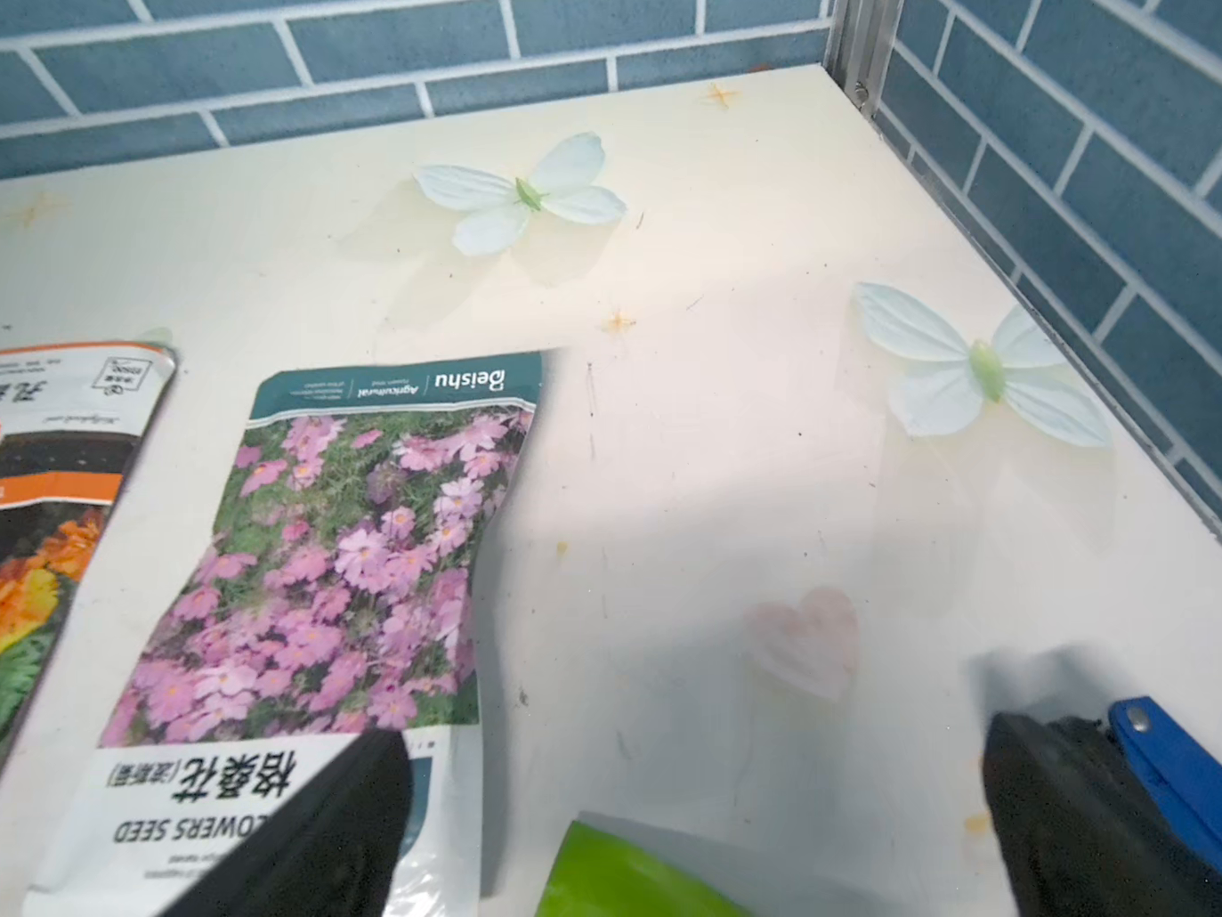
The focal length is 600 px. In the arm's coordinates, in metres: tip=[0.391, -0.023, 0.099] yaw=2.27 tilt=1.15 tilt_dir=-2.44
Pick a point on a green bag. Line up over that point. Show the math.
Green bag: pixel (631, 875)
Spot straight below the gripper: (682, 821)
Error right in the image ≈ -0.012 m
Error up in the image ≈ -0.012 m
Image right, in the arm's axes = (cos(yaw), sin(yaw)) = (cos(2.27), sin(2.27)) = (-0.644, 0.765)
Image up, in the arm's axes = (-sin(yaw), cos(yaw)) = (-0.765, -0.644)
Move = error right × image right + error up × image up = -0.012 × (-0.644, 0.765) + (-0.012) × (-0.765, -0.644) = (0.017, -0.001) m
New position = tip + move = (0.391, -0.023) + (0.017, -0.001) = (0.408, -0.024) m
Distance to move = √(0.017² + (-0.001)²) = 0.017 m
Lined up already (within 0.02 m)? 0.017 < 0.02, so yes
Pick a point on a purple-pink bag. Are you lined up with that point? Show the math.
Purple-pink bag: pixel (335, 570)
Spot straight below the gripper: (682, 821)
Error right in the image ≈ -0.112 m
Error up in the image ≈ 0.061 m
Image right, in the arm's axes = (cos(yaw), sin(yaw)) = (cos(2.27), sin(2.27)) = (-0.644, 0.765)
Image up, in the arm's axes = (-sin(yaw), cos(yaw)) = (-0.765, -0.644)
Move = error right × image right + error up × image up = -0.112 × (-0.644, 0.765) + 0.061 × (-0.765, -0.644) = (0.025, -0.125) m
New position = tip + move = (0.391, -0.023) + (0.025, -0.125) = (0.416, -0.148) m
Distance to move = √(0.025² + (-0.125)²) = 0.127 m
Lined up (within 0.02 m)? 0.127 ≥ 0.02, so no
